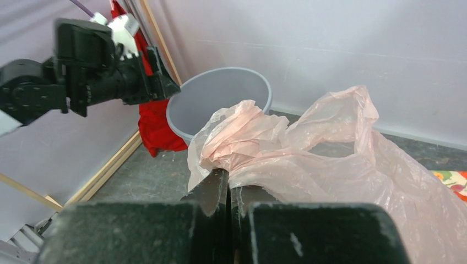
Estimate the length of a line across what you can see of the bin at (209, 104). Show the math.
Real size ~ 24.1 cm
Opposite edges: (167, 119), (267, 80)
Size in pixels = sqrt((267 - 167)**2 + (119 - 80)**2) = 107 px
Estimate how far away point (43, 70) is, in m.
0.319
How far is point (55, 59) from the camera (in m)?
0.309
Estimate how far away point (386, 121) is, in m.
0.708
